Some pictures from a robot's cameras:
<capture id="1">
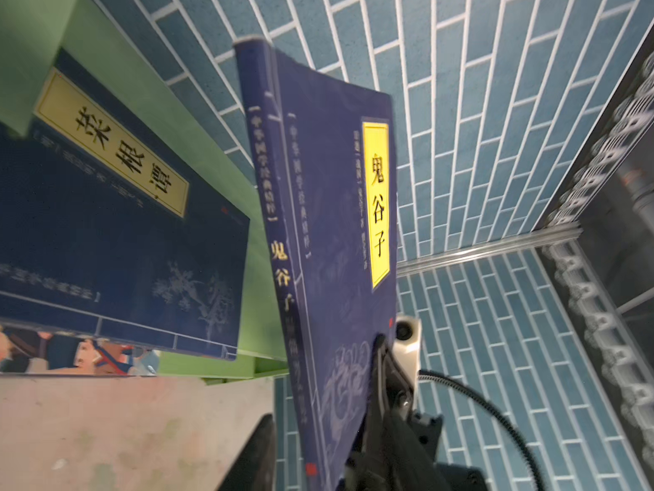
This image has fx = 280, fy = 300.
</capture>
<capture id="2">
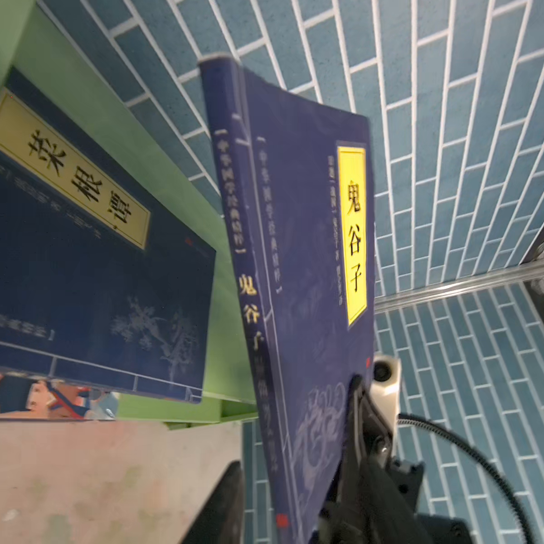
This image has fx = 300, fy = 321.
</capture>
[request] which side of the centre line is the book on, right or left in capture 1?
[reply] Left
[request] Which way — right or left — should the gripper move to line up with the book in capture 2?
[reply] Left
